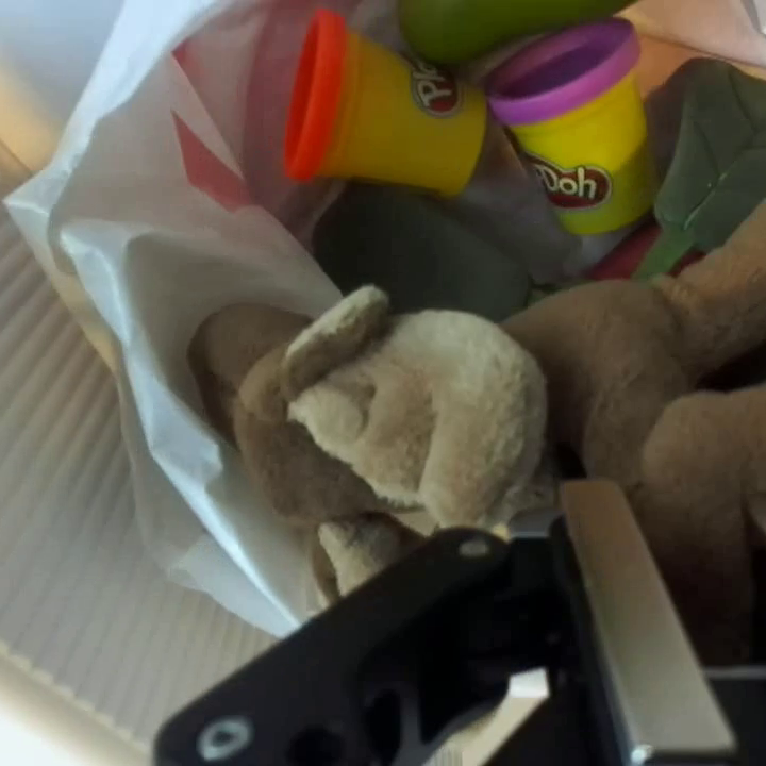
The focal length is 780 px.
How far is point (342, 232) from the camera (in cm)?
27.4
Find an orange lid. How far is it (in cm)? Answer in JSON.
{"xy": [313, 110], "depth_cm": 21.7}
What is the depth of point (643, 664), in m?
0.085
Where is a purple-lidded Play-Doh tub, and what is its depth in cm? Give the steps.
Position in the image: (564, 97)
Edge pixels: (520, 144), (644, 118)
Size in pixels = √((644 − 520)² + (144 − 118)²) = 127 px
Actual size ≈ 4.0 cm
Depth = focal length × actual size ÷ size in pixels = 780 × 4.0 ÷ 127 = 24.6 cm
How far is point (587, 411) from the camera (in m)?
0.148
